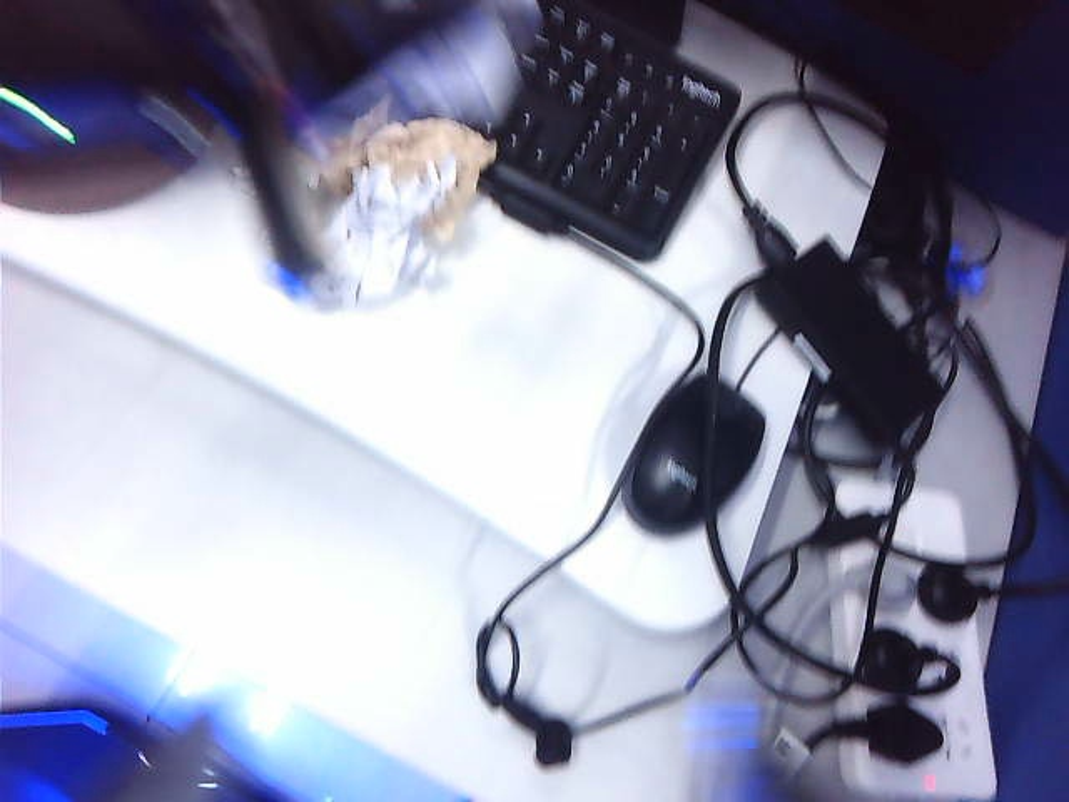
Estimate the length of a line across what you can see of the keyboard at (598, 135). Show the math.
Real size ~ 13.1 cm
Edge pixels: (518, 95), (693, 183)
Size in the image = sqrt((693 - 518)**2 + (183 - 95)**2) = 196 px
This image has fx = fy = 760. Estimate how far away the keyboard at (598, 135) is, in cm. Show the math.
Depth = focal length * real size / size in the image = 760 * 13.1 / 196 = 50.8 cm
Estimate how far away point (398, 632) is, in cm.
44.6
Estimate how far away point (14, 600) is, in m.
1.063
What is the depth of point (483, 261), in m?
0.491
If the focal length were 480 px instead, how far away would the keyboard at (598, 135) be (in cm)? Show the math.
Depth = focal length * real size / size in the image = 480 * 13.1 / 196 = 32.1 cm
